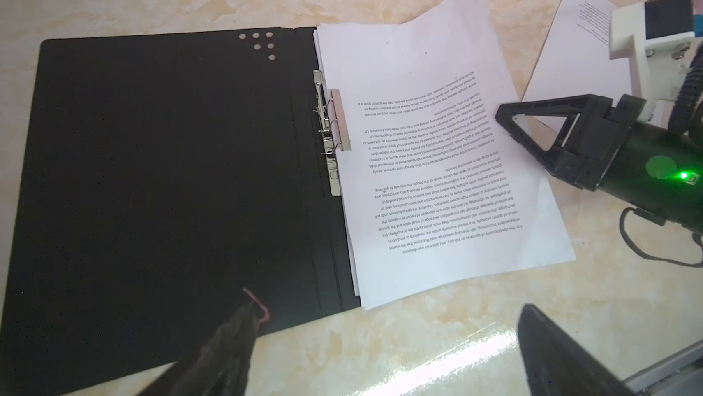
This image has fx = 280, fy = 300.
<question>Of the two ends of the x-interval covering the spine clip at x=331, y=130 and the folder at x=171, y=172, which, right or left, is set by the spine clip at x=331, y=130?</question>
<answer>Right.</answer>
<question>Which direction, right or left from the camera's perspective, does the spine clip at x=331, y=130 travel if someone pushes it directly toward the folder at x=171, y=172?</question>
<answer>Left.</answer>
